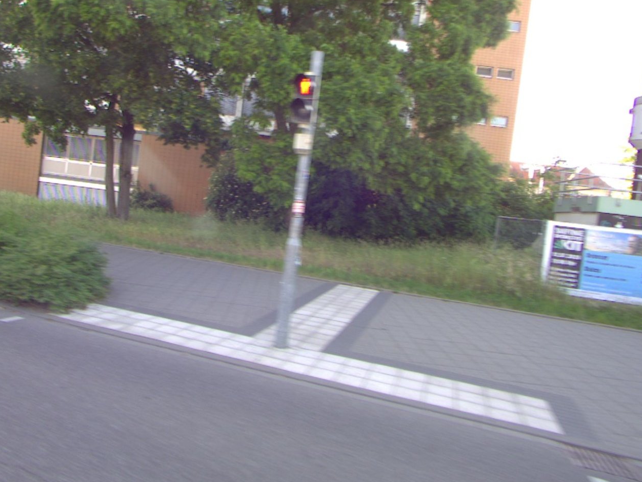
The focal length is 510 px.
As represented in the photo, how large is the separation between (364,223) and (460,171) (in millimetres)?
9804

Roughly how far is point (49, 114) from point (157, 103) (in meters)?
6.00

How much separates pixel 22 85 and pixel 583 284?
1634cm

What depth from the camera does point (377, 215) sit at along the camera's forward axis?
20.8 m

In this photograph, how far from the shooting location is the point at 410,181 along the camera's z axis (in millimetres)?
14819

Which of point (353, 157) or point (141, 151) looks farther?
point (141, 151)

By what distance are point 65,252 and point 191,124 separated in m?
6.13

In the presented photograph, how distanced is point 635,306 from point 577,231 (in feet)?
8.11

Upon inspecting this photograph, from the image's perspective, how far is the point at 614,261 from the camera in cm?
1328

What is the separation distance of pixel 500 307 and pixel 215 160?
8.46 m

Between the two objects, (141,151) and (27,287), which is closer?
(27,287)

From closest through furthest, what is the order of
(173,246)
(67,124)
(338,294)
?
(338,294) → (173,246) → (67,124)

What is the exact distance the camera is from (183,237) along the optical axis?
1427cm

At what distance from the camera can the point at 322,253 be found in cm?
1305

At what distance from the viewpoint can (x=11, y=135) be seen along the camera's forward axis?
2723 centimetres

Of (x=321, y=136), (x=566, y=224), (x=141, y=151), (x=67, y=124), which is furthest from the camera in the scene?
(x=141, y=151)

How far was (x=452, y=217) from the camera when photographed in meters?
21.8

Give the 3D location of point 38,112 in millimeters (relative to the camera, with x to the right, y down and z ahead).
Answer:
(-9017, -3969, 15217)

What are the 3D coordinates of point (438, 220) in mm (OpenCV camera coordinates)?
(4608, -770, 20836)

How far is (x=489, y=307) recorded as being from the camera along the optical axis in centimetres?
1097

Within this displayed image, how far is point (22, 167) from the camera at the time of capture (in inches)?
1076

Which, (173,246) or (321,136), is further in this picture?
(173,246)

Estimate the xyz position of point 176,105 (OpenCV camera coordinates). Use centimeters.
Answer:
(-348, -314, 1184)
